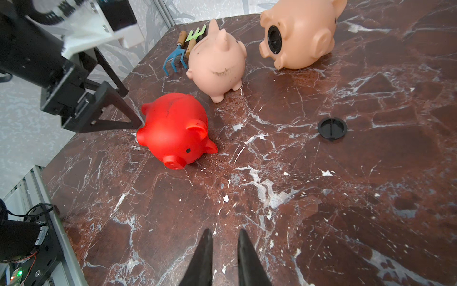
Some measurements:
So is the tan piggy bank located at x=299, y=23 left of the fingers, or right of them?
right
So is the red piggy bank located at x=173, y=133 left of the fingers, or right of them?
left
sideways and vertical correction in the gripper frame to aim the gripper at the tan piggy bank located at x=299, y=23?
112 millimeters right; 132 millimeters up
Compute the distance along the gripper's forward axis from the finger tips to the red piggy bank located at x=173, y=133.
148 millimeters
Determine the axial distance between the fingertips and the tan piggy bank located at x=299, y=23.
231 millimeters
